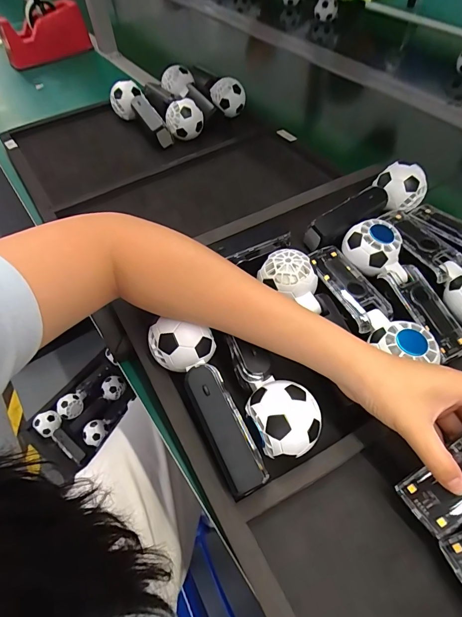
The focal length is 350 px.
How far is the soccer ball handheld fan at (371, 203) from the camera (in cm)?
42.7
